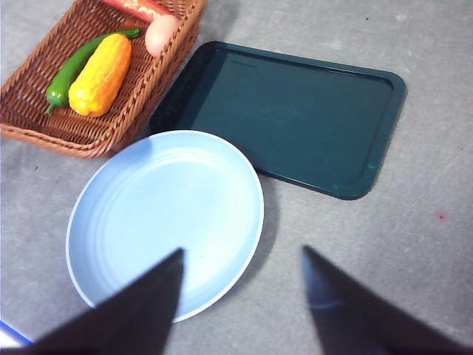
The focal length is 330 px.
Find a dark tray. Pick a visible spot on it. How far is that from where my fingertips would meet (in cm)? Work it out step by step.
Where the fingertips would meet: pixel (245, 256), depth ≈ 12.3 cm
Dark tray: pixel (284, 114), depth ≈ 37.4 cm
Ahead = object depth - fingertip depth = 37.4 - 12.3 = 25.1 cm
Right of the fingertips ≈ 4.7 cm
Down from the fingertips ≈ -10.0 cm
Distance = √(ahead² + right² + down²) = √(25.1² + 4.7² + (-10.0)²) = 27.4 cm
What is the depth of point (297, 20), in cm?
44.4
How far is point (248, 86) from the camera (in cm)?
40.4
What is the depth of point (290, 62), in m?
0.406
